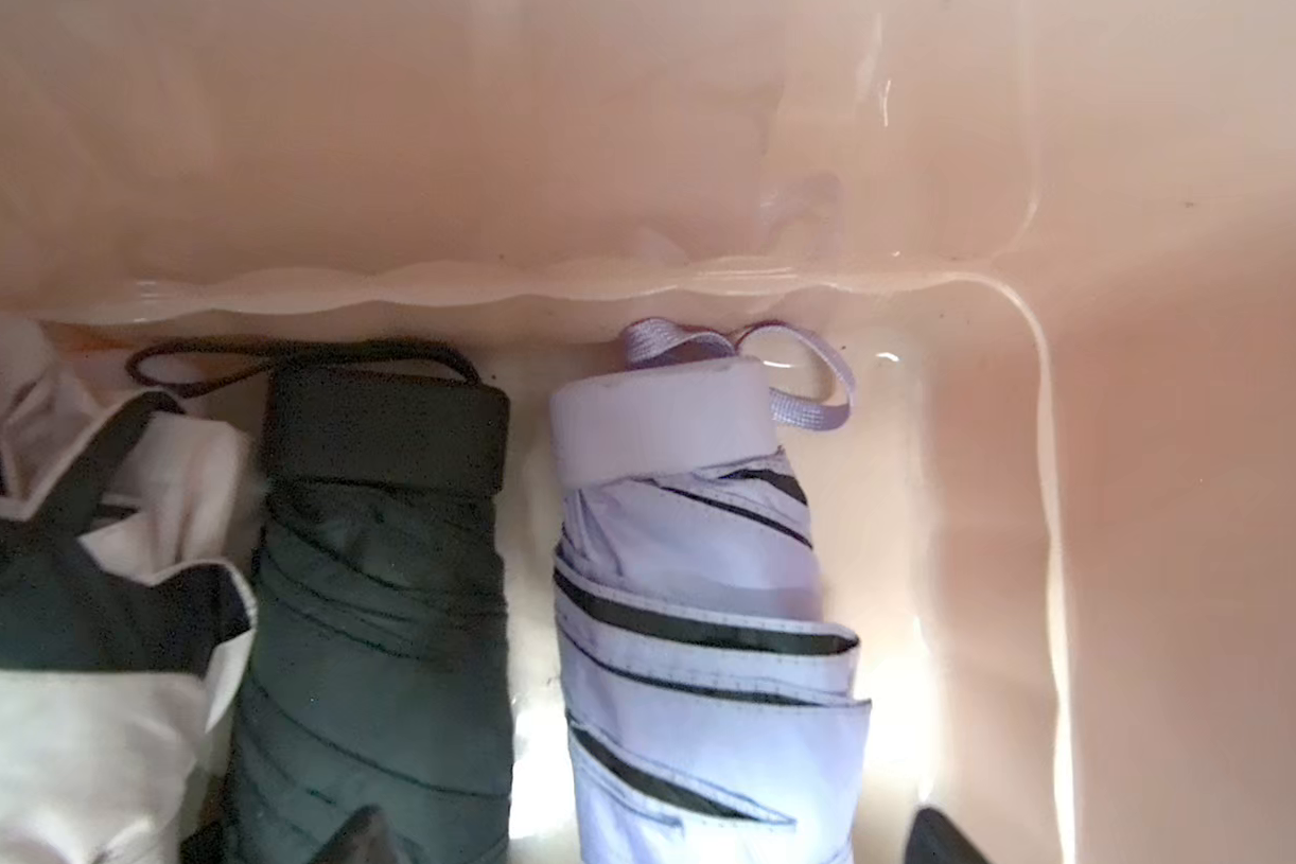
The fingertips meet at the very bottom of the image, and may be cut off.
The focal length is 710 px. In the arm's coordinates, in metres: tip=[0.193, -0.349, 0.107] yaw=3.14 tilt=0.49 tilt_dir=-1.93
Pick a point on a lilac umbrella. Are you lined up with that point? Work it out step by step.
Lilac umbrella: pixel (696, 649)
Going straight down, the gripper lands at: (592, 687)
Error right in the image ~ 0.022 m
Error up in the image ~ 0.009 m
Image right, in the arm's axes = (cos(yaw), sin(yaw)) = (cos(3.14), sin(3.14)) = (-1.000, 0.002)
Image up, in the arm's axes = (-sin(yaw), cos(yaw)) = (-0.002, -1.000)
Move = error right * image right + error up * image up = 0.022 * (-1.000, 0.002) + 0.009 * (-0.002, -1.000) = (-0.022, -0.009) m
Target = tip + move = (0.193, -0.349) + (-0.022, -0.009) = (0.171, -0.358) m
Length of the move = sqrt((-0.022)**2 + (-0.009)**2) = 0.024 m
Lined up (within 0.02 m)? 0.024 >= 0.02, so no
